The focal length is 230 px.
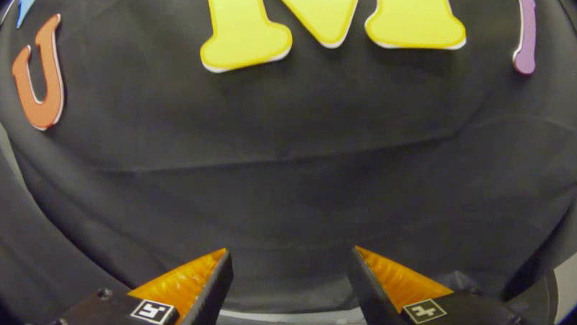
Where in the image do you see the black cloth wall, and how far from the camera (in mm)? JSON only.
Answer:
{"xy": [287, 174], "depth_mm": 392}

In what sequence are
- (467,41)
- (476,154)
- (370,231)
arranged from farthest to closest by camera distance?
(370,231), (476,154), (467,41)

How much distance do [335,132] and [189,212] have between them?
35.6cm

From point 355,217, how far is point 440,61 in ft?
1.193

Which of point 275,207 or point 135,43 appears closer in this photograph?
point 135,43

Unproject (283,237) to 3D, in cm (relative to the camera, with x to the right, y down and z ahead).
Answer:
(-1.1, 18.5, 47.8)

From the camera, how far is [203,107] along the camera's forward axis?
325mm

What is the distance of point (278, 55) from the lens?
0.269 meters

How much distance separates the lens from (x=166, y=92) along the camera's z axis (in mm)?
308

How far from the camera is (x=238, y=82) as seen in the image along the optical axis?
0.300 m

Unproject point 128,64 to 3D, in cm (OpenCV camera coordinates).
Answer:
(-26.0, -18.0, 27.3)

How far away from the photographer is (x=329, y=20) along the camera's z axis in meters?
0.235

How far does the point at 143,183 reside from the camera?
1.380 feet

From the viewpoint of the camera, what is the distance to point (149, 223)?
49.2 cm

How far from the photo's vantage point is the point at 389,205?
42.1 centimetres

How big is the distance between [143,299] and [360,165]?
14.30 inches

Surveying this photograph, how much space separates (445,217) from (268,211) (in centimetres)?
39.5
